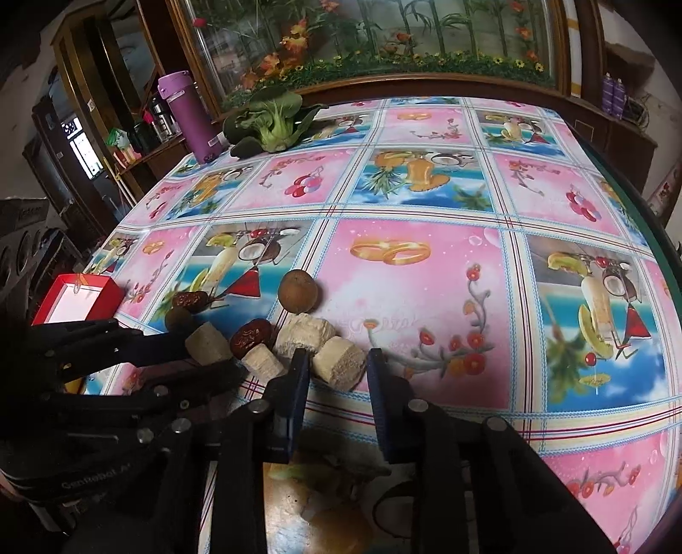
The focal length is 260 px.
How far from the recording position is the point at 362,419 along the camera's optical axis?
108 millimetres

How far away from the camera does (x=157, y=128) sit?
1.160 m

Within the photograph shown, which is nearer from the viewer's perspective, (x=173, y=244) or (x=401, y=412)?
(x=401, y=412)

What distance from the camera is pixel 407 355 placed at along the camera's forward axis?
12.3cm

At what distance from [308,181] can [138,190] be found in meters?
2.081

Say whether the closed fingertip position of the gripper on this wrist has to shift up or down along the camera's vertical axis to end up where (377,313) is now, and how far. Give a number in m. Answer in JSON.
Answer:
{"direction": "up", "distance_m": 0.023}

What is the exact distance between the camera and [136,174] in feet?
4.700

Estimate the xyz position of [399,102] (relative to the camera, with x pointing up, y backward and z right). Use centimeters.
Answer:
(31.3, -35.3, 10.4)

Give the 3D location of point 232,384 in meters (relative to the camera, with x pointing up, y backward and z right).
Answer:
(-0.051, -0.124, -0.055)

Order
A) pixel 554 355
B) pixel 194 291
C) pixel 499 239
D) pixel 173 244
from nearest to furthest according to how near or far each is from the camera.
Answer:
pixel 554 355
pixel 499 239
pixel 194 291
pixel 173 244

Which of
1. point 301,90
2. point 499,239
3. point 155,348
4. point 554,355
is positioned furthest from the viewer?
point 301,90

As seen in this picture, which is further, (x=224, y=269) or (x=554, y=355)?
(x=224, y=269)

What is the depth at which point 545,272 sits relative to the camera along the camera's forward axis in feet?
0.423

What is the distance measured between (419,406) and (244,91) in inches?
58.67

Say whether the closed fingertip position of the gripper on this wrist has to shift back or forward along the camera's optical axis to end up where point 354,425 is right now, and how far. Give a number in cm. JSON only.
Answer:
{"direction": "back", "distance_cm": 2.2}

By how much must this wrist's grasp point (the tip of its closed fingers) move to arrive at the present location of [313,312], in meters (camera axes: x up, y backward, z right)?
(0.022, -0.022, -0.015)

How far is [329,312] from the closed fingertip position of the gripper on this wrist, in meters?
0.031

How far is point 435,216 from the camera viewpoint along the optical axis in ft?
0.590

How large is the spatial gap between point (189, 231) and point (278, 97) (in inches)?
9.14

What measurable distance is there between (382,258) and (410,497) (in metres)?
0.135

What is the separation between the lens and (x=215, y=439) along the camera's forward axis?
64 millimetres

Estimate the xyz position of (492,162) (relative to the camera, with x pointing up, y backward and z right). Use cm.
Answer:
(13.2, -21.7, 16.1)

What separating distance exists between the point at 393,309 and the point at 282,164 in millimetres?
257

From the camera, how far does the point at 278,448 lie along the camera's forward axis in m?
0.064

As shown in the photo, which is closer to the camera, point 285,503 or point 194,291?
point 285,503

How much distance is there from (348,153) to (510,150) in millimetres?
198

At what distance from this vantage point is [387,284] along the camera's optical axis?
152mm
